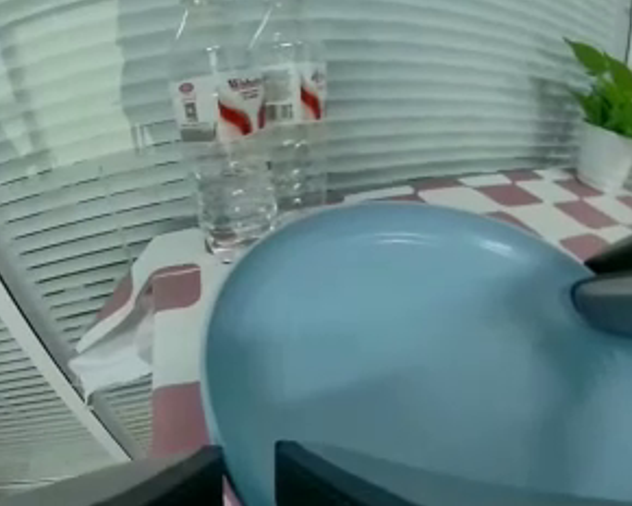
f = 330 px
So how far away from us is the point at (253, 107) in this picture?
232mm
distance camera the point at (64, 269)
340mm
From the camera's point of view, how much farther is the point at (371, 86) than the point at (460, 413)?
236mm
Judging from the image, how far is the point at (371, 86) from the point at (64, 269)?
447mm
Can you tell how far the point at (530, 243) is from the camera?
211mm
